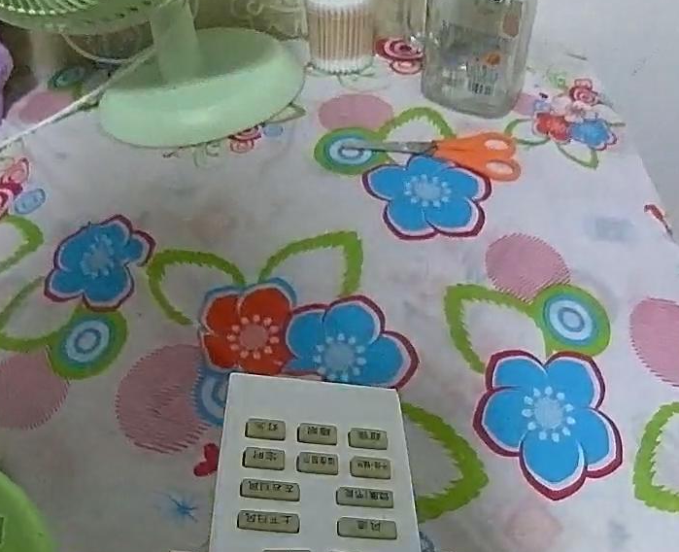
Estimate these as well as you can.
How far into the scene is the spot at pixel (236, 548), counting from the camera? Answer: Roughly 4.2 in.
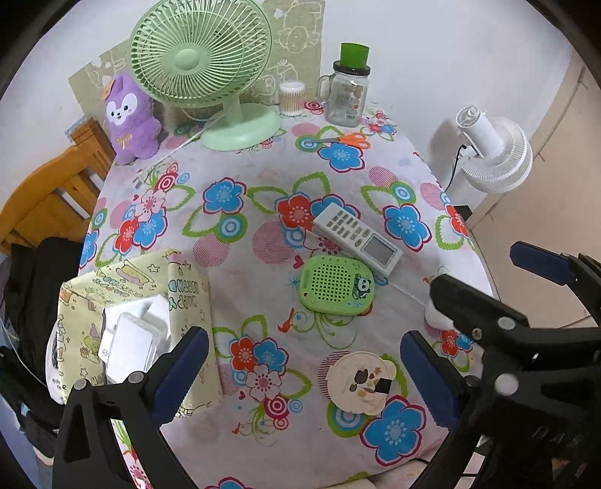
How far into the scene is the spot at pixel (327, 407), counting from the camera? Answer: Roughly 8.8 in.
